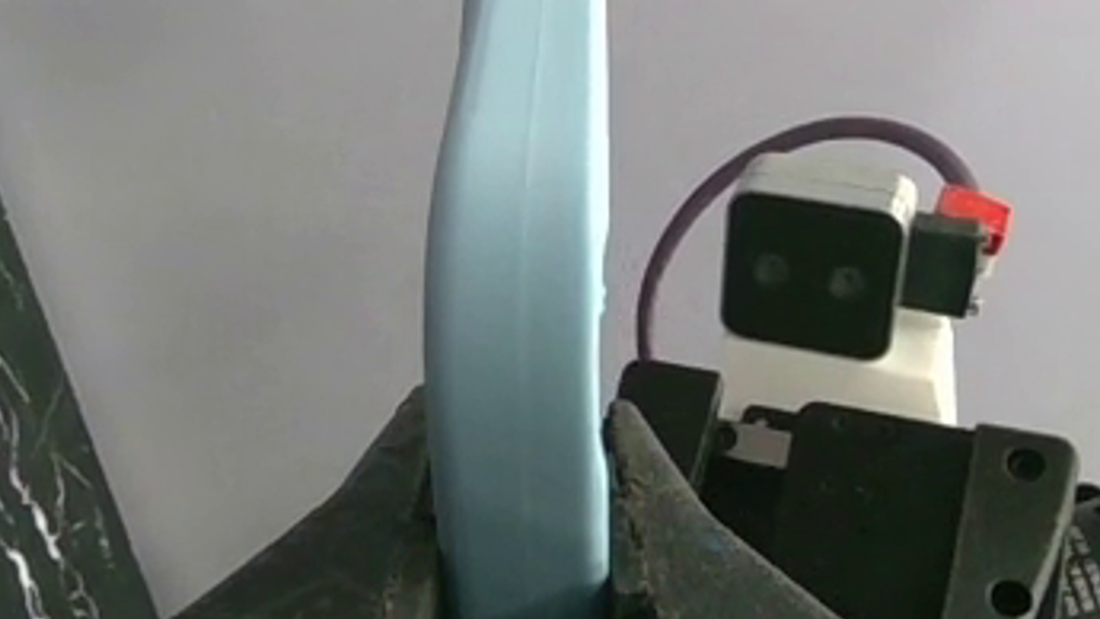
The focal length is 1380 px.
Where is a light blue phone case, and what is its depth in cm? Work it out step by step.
Position in the image: (521, 180)
Endpoints: (432, 465), (604, 465)
Apparent size = 604 - 432 = 172 px
Physical size ≈ 1.2 cm
Distance from the camera = focal length · physical size / apparent size = 1380 · 1.2 / 172 = 9.6 cm
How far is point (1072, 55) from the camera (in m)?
0.719
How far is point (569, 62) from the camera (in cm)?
10.9
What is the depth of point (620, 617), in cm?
8.9
